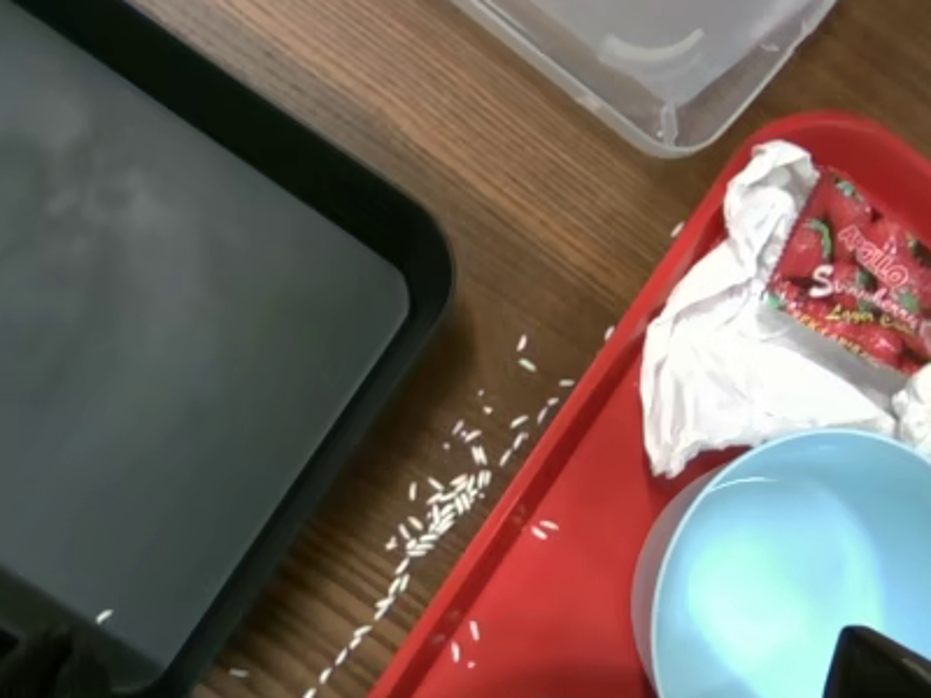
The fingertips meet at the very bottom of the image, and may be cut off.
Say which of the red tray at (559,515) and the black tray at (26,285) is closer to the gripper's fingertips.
The red tray

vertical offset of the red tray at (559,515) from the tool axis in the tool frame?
0.079 m down

